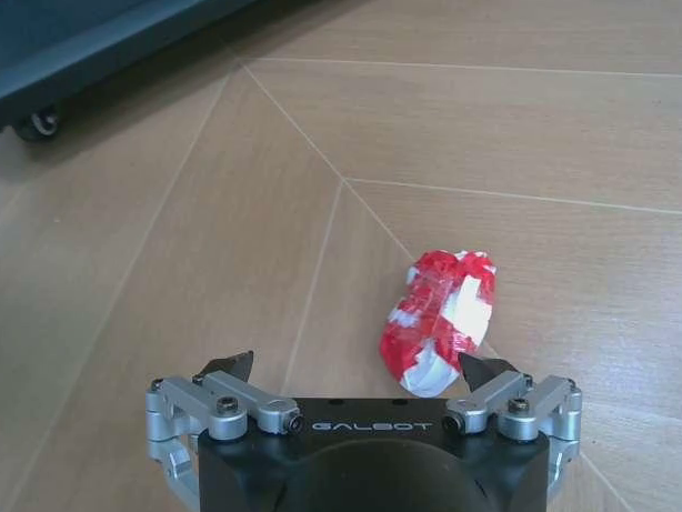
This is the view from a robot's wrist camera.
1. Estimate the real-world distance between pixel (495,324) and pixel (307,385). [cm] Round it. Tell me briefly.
Pixel (495,324) and pixel (307,385) are 12 cm apart.
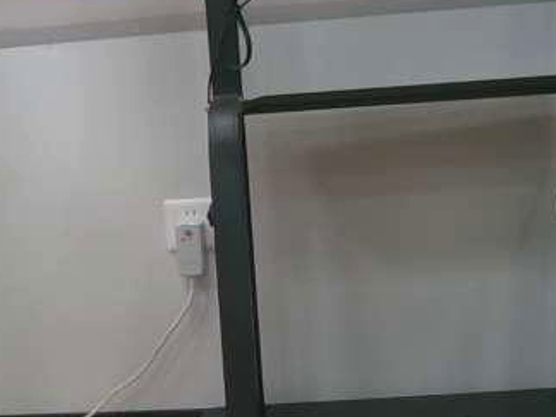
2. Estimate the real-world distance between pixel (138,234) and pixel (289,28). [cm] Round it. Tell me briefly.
Pixel (138,234) and pixel (289,28) are 41 cm apart.
